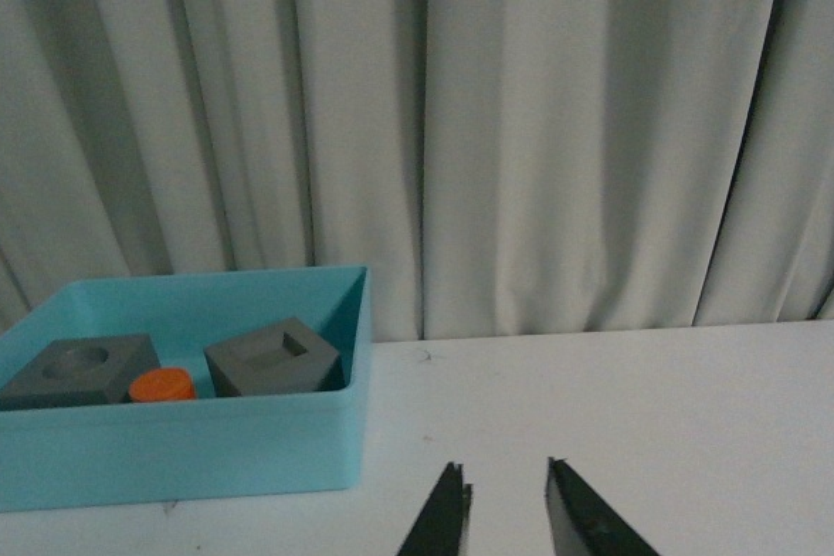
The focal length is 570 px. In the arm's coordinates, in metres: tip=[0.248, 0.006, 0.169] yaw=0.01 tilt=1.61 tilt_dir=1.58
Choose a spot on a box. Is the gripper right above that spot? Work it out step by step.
Box: pixel (182, 441)
Spot straight below the gripper: below the picture
Gap right in the picture ≈ -0.203 m
Gap up in the picture ≈ 0.259 m
Picture right, in the arm's axes = (cos(yaw), sin(yaw)) = (cos(0.01), sin(0.01)) = (1.000, 0.010)
Picture up, in the arm's axes = (-sin(yaw), cos(yaw)) = (-0.010, 1.000)
Move = gap right × picture right + gap up × picture up = -0.203 × (1.000, 0.010) + 0.259 × (-0.010, 1.000) = (-0.206, 0.257) m
Target = tip + move = (0.248, 0.006) + (-0.206, 0.257) = (0.042, 0.263) m
Length of the move = √((-0.206)² + 0.257²) = 0.329 m
Lined up (within 0.02 m)? 0.329 ≥ 0.02, so no
